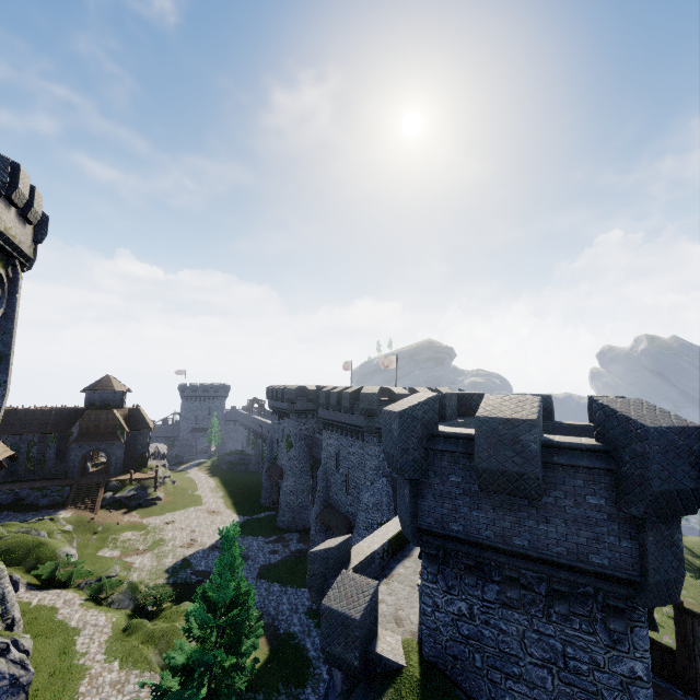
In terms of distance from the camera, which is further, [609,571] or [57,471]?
[57,471]

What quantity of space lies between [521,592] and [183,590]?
3102 centimetres

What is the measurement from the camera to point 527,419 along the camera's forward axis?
7.89 meters

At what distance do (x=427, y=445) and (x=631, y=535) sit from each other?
4502 millimetres

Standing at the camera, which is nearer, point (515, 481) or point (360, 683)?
point (515, 481)

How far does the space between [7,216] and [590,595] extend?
89.6 ft

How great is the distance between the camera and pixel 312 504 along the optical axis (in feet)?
149

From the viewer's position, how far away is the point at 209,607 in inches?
576

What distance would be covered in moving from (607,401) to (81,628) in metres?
30.7

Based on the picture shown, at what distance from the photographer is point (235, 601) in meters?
15.1

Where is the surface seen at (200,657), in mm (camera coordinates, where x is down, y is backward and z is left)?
(11113, -12633, 5389)

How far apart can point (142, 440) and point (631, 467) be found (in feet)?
199

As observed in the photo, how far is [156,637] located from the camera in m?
20.6

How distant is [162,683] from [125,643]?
8.45 m

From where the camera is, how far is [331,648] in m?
10.2

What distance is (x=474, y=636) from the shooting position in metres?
8.95

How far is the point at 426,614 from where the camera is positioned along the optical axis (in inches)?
380

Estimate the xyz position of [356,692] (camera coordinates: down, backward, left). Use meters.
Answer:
(9.64, -9.84, -0.17)

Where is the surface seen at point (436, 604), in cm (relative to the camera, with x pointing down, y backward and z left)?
(691, -952, -236)

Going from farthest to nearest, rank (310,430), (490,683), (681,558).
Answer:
(310,430) > (490,683) > (681,558)

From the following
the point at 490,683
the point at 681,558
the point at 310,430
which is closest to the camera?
the point at 681,558

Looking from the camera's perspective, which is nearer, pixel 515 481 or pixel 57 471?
pixel 515 481

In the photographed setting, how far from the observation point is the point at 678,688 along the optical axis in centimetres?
840
